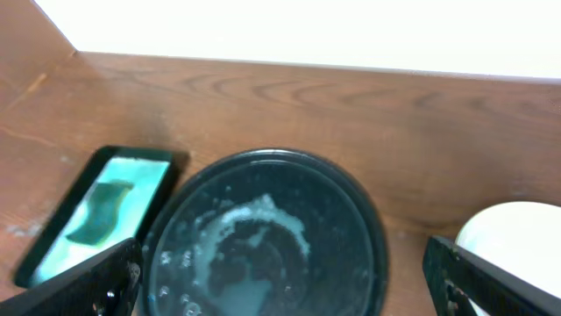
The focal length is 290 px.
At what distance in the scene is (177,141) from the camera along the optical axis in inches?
23.20

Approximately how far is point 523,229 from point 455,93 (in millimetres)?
265

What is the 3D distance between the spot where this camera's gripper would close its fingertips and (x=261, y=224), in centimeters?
35.5

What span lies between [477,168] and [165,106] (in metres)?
0.629

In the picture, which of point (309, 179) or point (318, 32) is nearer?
point (309, 179)

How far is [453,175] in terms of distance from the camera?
43.1cm

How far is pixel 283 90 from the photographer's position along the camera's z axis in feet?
2.013

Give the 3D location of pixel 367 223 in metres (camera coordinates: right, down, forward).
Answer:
(0.128, 0.095, 0.404)

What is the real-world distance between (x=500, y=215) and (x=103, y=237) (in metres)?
0.600

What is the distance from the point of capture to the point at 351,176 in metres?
0.457

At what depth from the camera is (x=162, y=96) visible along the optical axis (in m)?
0.687

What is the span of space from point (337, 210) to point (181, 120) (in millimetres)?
393

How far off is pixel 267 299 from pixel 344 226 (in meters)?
0.148

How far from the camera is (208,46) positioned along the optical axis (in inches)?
28.04

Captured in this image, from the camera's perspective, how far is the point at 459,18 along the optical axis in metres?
0.468

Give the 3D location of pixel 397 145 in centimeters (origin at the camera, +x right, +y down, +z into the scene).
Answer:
(20.3, -2.0, 48.1)

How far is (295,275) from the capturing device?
389 millimetres

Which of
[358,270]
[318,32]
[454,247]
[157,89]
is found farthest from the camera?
[157,89]

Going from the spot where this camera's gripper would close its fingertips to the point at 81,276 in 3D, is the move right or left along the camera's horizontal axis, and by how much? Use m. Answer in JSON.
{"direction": "left", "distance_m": 0.047}

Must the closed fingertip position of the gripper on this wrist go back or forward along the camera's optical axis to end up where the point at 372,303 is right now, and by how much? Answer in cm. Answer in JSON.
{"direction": "forward", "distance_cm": 25.4}

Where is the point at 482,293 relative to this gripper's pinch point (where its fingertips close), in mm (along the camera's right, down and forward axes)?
(50, -2, -26)

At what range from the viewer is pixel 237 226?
45.0cm

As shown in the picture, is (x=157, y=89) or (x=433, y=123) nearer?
(x=433, y=123)

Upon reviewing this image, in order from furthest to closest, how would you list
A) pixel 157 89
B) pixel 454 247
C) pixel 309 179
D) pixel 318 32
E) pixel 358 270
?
1. pixel 157 89
2. pixel 318 32
3. pixel 309 179
4. pixel 358 270
5. pixel 454 247

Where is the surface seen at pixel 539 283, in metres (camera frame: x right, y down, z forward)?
(0.304, 0.147, 0.329)

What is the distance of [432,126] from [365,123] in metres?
0.111
